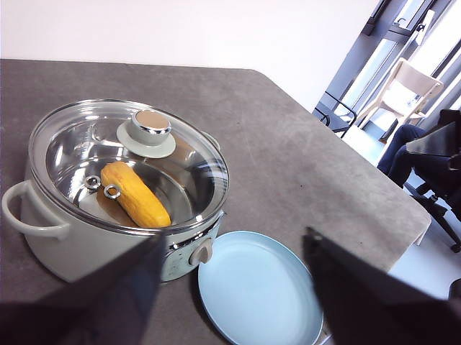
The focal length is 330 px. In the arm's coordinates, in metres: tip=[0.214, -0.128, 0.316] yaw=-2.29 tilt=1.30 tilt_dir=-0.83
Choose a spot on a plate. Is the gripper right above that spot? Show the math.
Plate: pixel (260, 300)
Spot straight below the gripper: below the picture
Offset right in the picture ≈ 0.154 m
Offset up in the picture ≈ 0.181 m
Picture right, in the arm's axes = (cos(yaw), sin(yaw)) = (cos(-2.29), sin(-2.29)) = (-0.659, -0.752)
Picture up, in the arm's axes = (-sin(yaw), cos(yaw)) = (0.752, -0.659)
Move = offset right × picture right + offset up × picture up = 0.154 × (-0.659, -0.752) + 0.181 × (0.752, -0.659) = (0.035, -0.235) m
Goal = tip + move = (0.214, -0.128) + (0.035, -0.235) = (0.249, -0.363) m
Length of the move = √(0.035² + (-0.235)²) = 0.238 m
Lined up (within 0.02 m)? 0.238 ≥ 0.02, so no
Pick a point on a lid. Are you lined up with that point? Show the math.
Lid: pixel (77, 136)
Spot straight below the gripper: below the picture
Offset right in the picture ≈ -0.154 m
Offset up in the picture ≈ 0.292 m
Picture right, in the arm's axes = (cos(yaw), sin(yaw)) = (cos(-2.29), sin(-2.29)) = (-0.659, -0.752)
Picture up, in the arm's axes = (-sin(yaw), cos(yaw)) = (0.752, -0.659)
Move = offset right × picture right + offset up × picture up = -0.154 × (-0.659, -0.752) + 0.292 × (0.752, -0.659) = (0.321, -0.077) m
Goal = tip + move = (0.214, -0.128) + (0.321, -0.077) = (0.535, -0.205) m
Length of the move = √(0.321² + (-0.077)²) = 0.330 m
Lined up (within 0.02 m)? 0.330 ≥ 0.02, so no
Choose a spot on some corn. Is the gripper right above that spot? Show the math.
Corn: pixel (140, 203)
Spot straight below the gripper: below the picture
Offset right in the picture ≈ -0.049 m
Offset up in the picture ≈ 0.228 m
Picture right, in the arm's axes = (cos(yaw), sin(yaw)) = (cos(-2.29), sin(-2.29)) = (-0.659, -0.752)
Picture up, in the arm's axes = (-sin(yaw), cos(yaw)) = (0.752, -0.659)
Move = offset right × picture right + offset up × picture up = -0.049 × (-0.659, -0.752) + 0.228 × (0.752, -0.659) = (0.204, -0.113) m
Goal = tip + move = (0.214, -0.128) + (0.204, -0.113) = (0.418, -0.241) m
Length of the move = √(0.204² + (-0.113)²) = 0.233 m
Lined up (within 0.02 m)? 0.233 ≥ 0.02, so no
